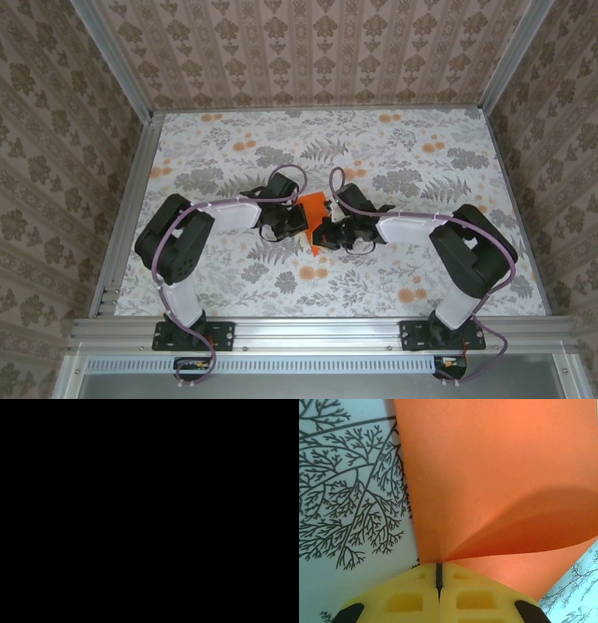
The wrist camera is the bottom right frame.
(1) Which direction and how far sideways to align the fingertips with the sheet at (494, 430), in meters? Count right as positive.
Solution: +0.019
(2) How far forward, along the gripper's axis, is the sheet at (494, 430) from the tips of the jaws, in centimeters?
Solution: 1.6
